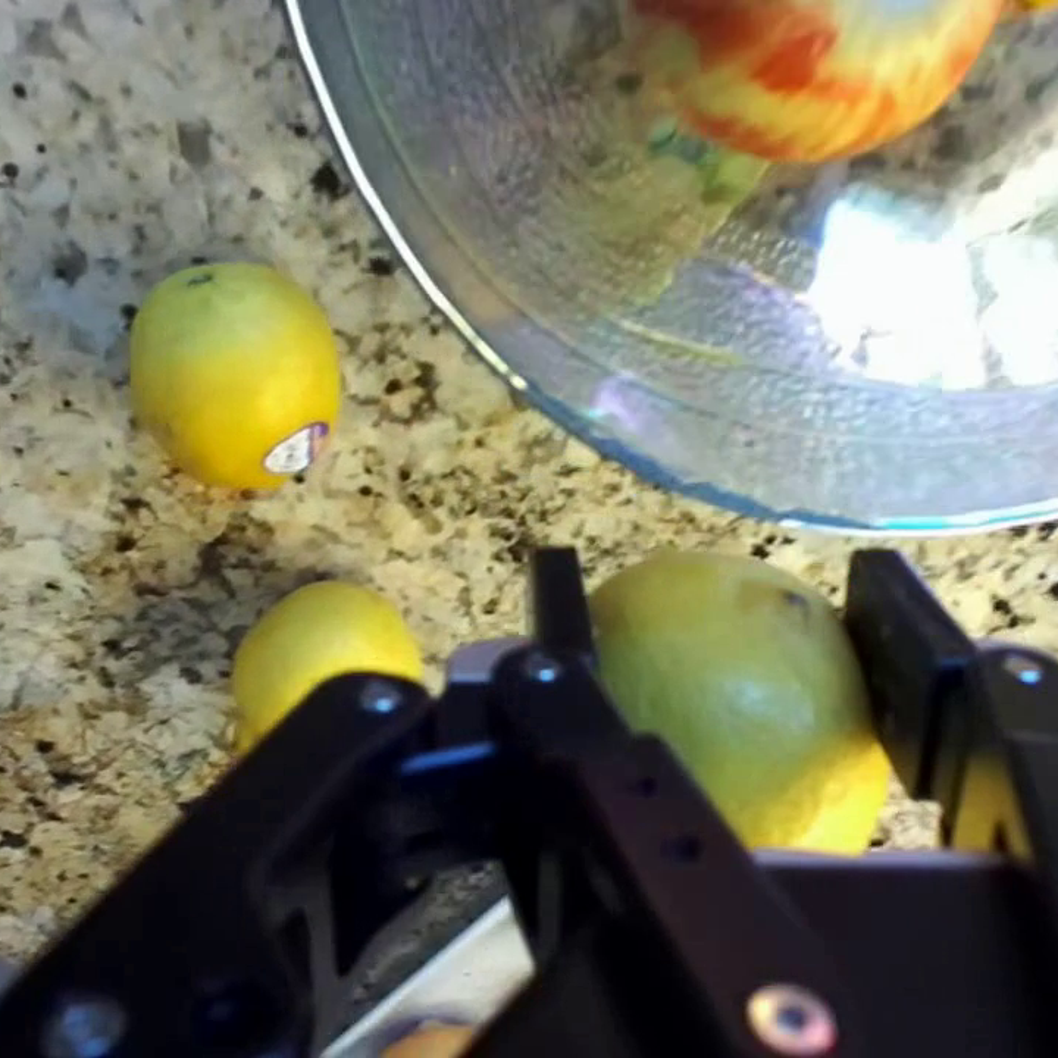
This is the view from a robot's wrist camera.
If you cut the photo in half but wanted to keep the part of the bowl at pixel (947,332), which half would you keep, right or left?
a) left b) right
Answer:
b) right
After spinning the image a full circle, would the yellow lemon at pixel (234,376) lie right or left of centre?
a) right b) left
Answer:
b) left
